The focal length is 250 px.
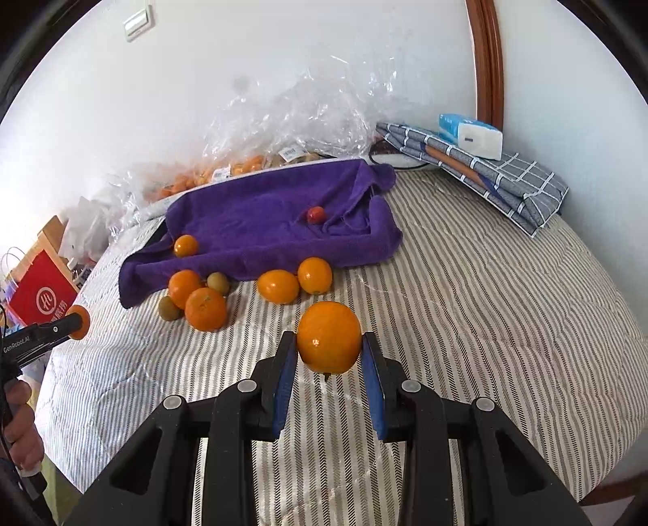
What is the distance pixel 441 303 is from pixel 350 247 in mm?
95

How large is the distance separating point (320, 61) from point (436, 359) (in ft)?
1.413

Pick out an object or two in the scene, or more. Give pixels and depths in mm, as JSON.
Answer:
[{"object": "purple towel", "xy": [263, 227], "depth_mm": 316}, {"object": "tiny red fruit", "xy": [315, 215], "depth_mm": 287}, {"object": "smaller orange", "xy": [329, 337], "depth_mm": 106}, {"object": "bed", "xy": [486, 283], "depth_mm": 205}]

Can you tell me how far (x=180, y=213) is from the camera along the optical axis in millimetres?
365

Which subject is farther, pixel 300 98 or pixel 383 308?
pixel 300 98

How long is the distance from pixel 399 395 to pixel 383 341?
0.366 feet

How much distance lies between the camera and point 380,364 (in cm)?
9.1

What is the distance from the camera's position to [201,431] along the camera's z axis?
2.46 inches

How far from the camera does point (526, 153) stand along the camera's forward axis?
0.379 metres

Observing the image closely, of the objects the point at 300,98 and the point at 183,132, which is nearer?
the point at 300,98

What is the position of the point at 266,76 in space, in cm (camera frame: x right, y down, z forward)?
(-13.4, -43.0, 40.0)

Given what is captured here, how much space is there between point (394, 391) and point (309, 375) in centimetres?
10.9

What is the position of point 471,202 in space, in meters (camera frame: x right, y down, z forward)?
(0.202, -0.103, 0.301)

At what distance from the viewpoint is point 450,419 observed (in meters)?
0.064

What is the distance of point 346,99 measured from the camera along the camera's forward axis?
340mm

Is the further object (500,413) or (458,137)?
(458,137)

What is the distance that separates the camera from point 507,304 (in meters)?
0.184

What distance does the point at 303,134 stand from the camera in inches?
16.05
